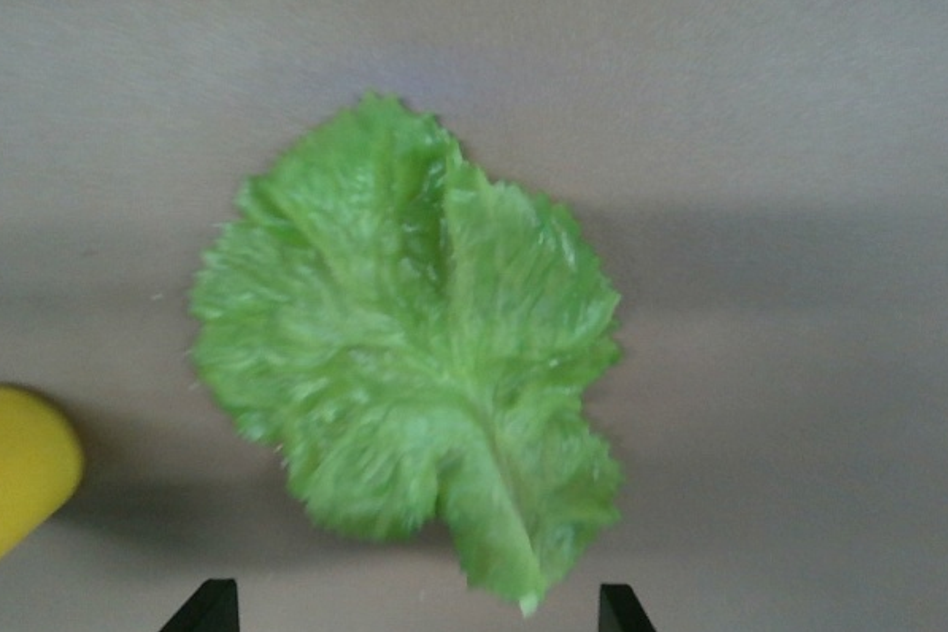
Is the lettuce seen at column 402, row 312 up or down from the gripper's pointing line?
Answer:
In the gripper's own frame, pointing straight at the lettuce seen at column 402, row 312 requires the gripper to move up.
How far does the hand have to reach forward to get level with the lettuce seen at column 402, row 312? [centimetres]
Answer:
The forward offset of the lettuce seen at column 402, row 312 from the gripper's fingertips along the approach axis is 1.6 centimetres.
